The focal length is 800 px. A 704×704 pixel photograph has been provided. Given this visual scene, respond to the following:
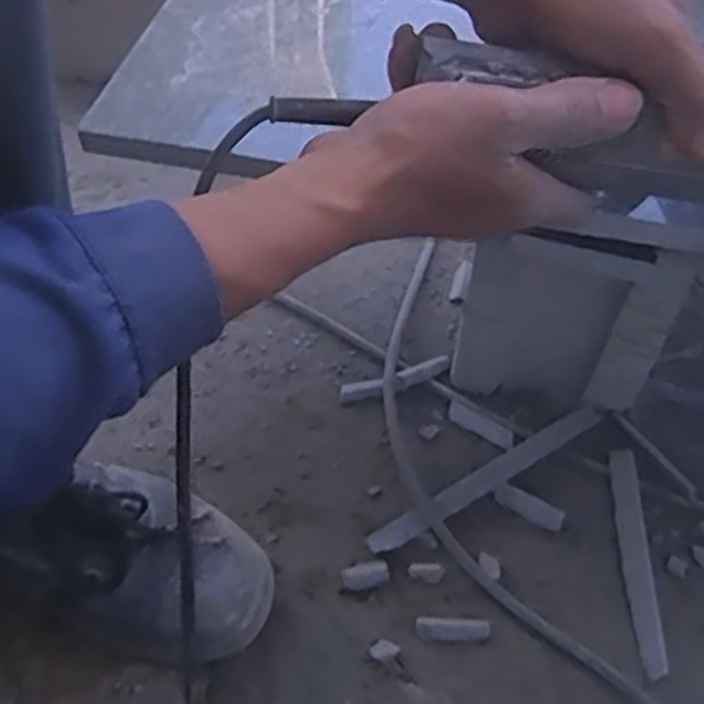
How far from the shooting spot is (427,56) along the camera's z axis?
352 mm

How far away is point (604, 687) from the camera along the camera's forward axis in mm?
529

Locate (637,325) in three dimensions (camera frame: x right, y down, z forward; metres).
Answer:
(0.199, -0.019, 0.561)

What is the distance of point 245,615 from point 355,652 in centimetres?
8.4

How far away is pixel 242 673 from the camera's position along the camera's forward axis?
21.43 inches

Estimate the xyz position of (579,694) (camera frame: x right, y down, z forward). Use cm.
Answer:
(14.7, 22.2, 53.0)

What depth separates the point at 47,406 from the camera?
272 millimetres

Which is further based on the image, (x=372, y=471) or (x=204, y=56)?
(x=372, y=471)

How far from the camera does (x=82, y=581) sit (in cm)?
50.0

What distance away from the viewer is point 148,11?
89.7cm

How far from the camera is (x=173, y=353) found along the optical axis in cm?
30.1

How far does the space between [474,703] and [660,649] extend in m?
0.130

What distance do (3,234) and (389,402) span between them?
40.7 cm

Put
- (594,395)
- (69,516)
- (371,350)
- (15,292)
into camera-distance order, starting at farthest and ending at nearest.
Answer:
(371,350) > (594,395) > (69,516) > (15,292)

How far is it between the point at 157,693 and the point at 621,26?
1.564 feet

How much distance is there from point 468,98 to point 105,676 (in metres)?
0.434

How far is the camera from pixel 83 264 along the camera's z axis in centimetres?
28.0

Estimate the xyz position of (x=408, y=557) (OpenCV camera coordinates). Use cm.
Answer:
(4.0, 14.7, 58.0)

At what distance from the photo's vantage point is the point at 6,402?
10.29 inches

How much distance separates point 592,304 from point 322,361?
230mm

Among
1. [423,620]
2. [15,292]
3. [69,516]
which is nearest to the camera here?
[15,292]

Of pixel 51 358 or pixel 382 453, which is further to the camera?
pixel 382 453

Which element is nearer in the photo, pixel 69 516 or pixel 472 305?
pixel 69 516
